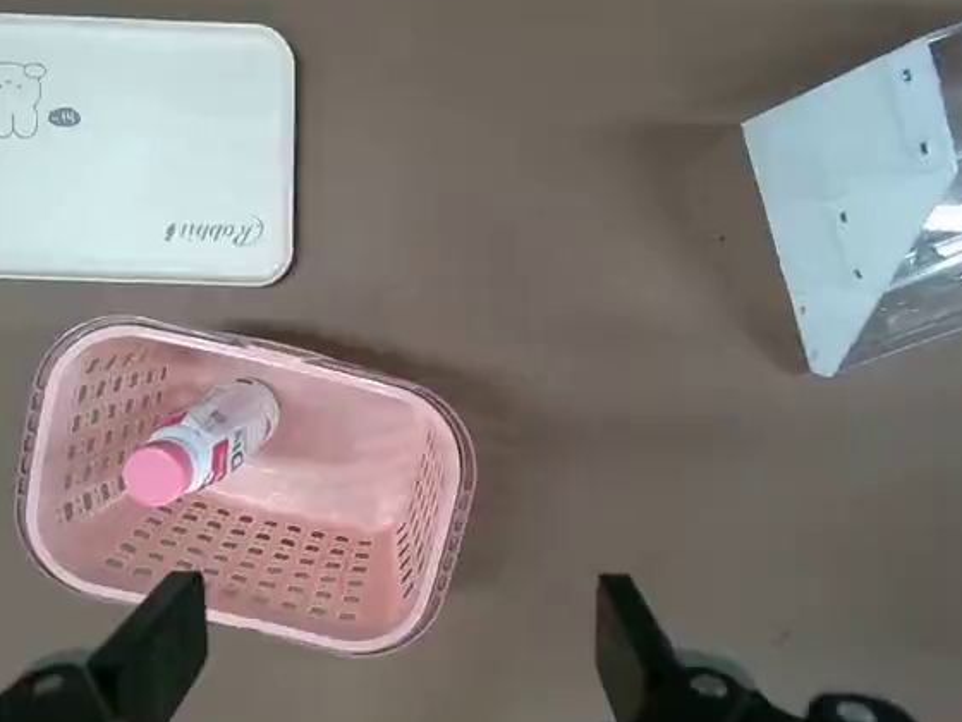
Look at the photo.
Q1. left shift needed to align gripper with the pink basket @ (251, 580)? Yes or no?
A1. Yes.

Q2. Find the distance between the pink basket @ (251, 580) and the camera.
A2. 51.2 centimeters.

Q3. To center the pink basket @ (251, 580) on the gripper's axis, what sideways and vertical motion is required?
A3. Left by 14.3 centimeters / down by 15.8 centimeters.

